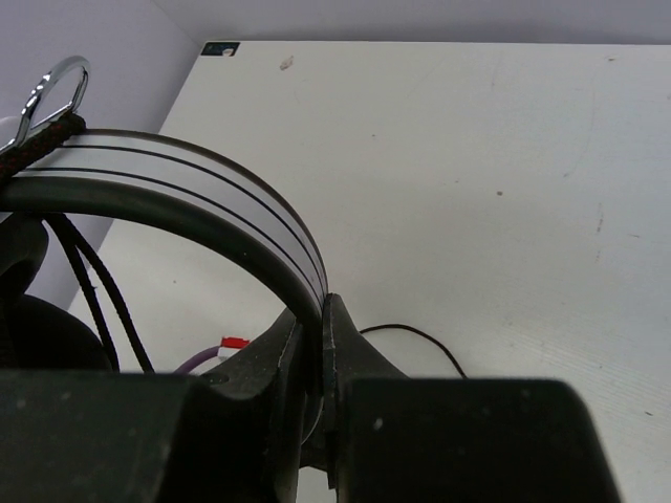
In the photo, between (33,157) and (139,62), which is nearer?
(33,157)

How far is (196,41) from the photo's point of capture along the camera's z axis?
0.902 meters

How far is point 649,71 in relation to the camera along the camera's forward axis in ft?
1.517

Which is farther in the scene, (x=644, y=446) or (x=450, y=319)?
(x=450, y=319)

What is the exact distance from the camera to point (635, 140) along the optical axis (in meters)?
0.446

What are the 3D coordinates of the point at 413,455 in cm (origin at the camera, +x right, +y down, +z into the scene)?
(0.6, 1.5, 3.1)

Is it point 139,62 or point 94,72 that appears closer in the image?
point 94,72

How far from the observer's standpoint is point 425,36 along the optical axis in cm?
61.8

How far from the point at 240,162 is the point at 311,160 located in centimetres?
14.9

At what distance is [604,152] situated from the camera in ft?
1.499

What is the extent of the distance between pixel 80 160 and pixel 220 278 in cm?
58.6

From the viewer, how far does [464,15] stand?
0.550 meters

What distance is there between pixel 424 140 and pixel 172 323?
0.486 m

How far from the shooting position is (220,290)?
64.8 cm

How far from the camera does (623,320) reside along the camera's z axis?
0.401 meters

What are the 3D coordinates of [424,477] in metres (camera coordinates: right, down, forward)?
(0.006, 0.016, 0.030)

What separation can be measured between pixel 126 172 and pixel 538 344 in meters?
0.440
